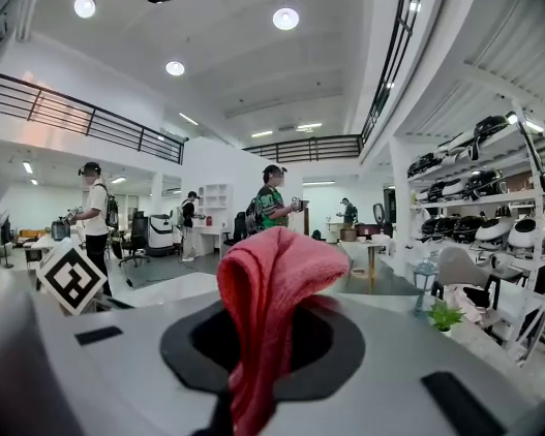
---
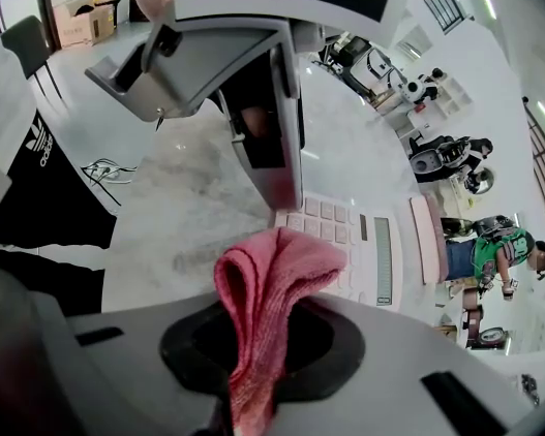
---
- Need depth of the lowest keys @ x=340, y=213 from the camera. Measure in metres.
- The range from the camera to the lowest keys @ x=340, y=213 is 0.16 meters.
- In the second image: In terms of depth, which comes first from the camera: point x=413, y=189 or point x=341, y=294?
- Between point x=413, y=189 and point x=341, y=294, the lens is nearest to point x=341, y=294.
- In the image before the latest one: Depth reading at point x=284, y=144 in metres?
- Point x=284, y=144 is at a depth of 5.34 meters.
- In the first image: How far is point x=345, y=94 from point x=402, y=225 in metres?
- The segment joining point x=345, y=94 and point x=402, y=225 has a length of 5.60 meters.
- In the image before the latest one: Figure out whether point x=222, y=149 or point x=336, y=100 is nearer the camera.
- Comparing how far point x=336, y=100 and point x=222, y=149 are from the camera, the nearer is point x=222, y=149.
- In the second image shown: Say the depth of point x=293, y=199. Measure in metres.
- The distance from the camera to point x=293, y=199 is 0.11 meters.
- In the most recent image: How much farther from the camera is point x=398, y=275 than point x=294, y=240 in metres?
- The distance from the camera to point x=398, y=275 exceeds that to point x=294, y=240 by 0.04 meters.
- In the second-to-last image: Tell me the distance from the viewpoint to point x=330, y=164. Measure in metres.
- From where the picture was taken, point x=330, y=164 is about 4.88 meters away.
